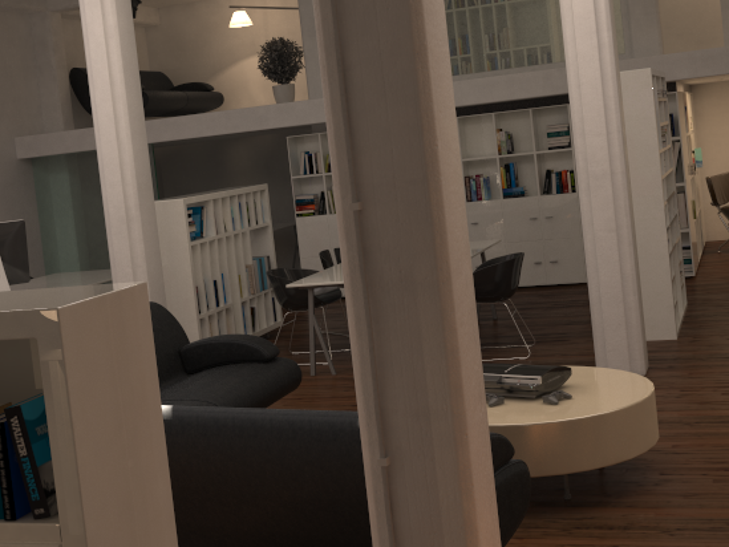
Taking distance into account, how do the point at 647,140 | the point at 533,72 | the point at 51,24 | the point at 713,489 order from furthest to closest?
1. the point at 51,24
2. the point at 533,72
3. the point at 647,140
4. the point at 713,489

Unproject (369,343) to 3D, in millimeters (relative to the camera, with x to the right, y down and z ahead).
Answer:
(18, 254, 4348)

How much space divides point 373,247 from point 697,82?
1559 cm

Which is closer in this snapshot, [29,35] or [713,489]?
[713,489]

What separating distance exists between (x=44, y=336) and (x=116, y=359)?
321 millimetres

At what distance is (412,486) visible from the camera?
14.5 feet

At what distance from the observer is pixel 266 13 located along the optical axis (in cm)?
2191

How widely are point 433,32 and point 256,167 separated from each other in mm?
18298

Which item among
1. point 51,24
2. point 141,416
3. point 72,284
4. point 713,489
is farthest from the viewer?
point 51,24

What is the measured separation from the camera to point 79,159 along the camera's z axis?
18533 millimetres

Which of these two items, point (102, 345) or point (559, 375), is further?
point (559, 375)

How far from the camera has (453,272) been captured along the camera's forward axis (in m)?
4.32

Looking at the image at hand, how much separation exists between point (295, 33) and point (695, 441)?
15.0m

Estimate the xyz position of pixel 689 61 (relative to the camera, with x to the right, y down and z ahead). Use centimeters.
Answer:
(414, -271, 1515)

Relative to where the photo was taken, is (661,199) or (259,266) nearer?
(661,199)

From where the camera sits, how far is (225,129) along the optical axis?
17247 millimetres

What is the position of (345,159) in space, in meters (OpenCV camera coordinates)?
(-0.07, -0.42, 4.31)

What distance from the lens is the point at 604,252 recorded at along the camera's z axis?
10.3 metres

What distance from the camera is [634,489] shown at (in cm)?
740

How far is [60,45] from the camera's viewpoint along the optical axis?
19.2 metres

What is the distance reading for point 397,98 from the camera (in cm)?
422

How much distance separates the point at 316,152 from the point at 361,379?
1347 centimetres

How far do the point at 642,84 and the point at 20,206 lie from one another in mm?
10663
